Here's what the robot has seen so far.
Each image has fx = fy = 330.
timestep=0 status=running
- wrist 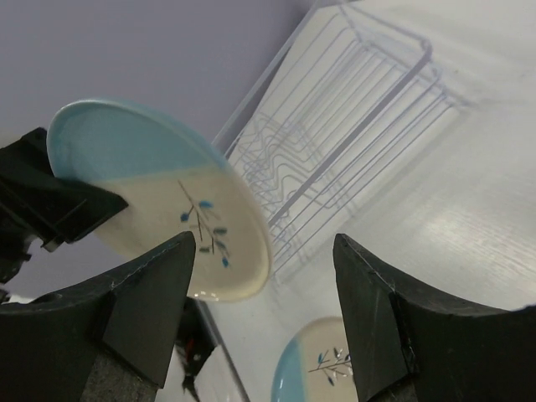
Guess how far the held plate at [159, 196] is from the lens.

25.3 centimetres or so.

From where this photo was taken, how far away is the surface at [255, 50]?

Around 84.0 centimetres.

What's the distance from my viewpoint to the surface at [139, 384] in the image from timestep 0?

Depth: 9.0 centimetres.

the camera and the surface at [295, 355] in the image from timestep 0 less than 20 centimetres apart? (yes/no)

no

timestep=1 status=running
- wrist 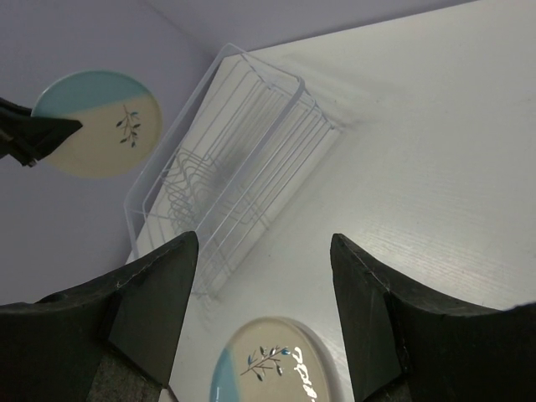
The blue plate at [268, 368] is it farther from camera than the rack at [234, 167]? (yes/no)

no

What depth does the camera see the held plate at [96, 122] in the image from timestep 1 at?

It's 54.0 centimetres away.

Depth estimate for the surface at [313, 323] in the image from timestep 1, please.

Its depth is about 41.3 centimetres.

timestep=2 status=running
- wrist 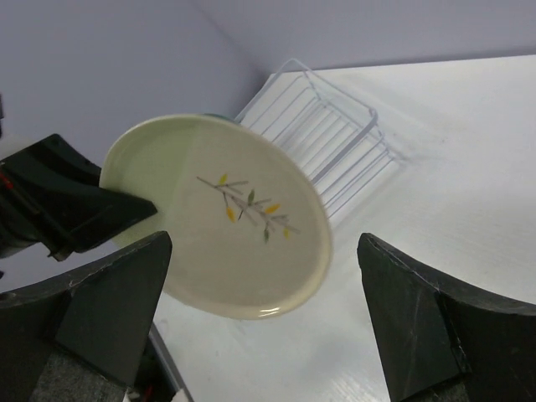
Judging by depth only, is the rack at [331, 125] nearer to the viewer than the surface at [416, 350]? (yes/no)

no

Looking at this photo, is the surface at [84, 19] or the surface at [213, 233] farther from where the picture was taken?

I'd go with the surface at [84, 19].

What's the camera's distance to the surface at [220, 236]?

I'd say 28.7 centimetres.

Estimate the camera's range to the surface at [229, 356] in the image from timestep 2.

Maybe 54.8 centimetres.

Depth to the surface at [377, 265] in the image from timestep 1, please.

10.2 centimetres, roughly.

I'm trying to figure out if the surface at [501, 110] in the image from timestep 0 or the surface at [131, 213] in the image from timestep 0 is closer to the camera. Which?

Going with the surface at [131, 213] in the image from timestep 0.

